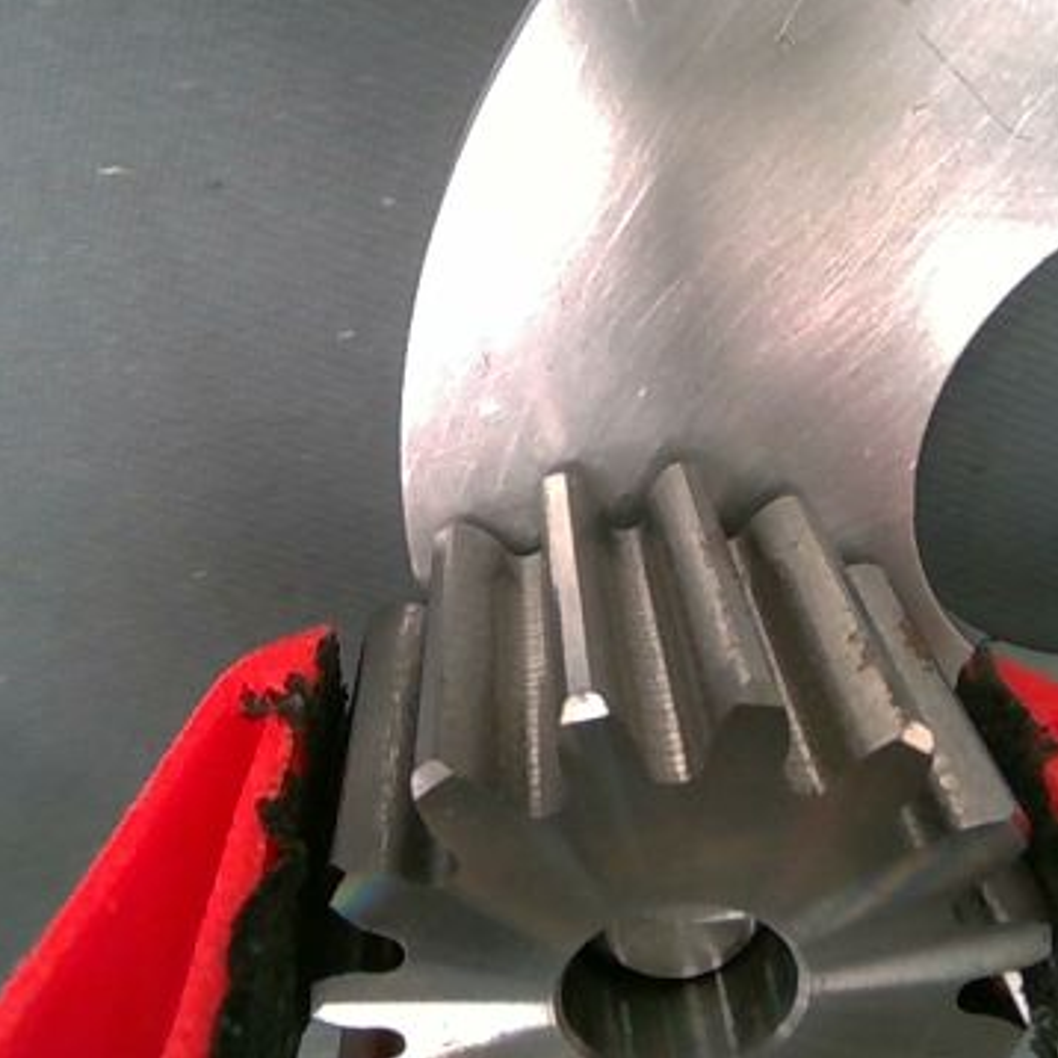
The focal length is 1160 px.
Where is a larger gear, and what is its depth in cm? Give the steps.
Position in the image: (681, 843)
Endpoints: (347, 787), (1003, 787)
Size in pixels = 1003 − 347 = 656 px
Real size ≈ 4.3 cm
Distance = focal length × real size ÷ size in pixels = 1160 × 4.3 ÷ 656 = 7.6 cm
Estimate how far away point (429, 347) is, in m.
0.091
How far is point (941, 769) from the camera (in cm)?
7.4
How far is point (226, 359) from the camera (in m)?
0.098
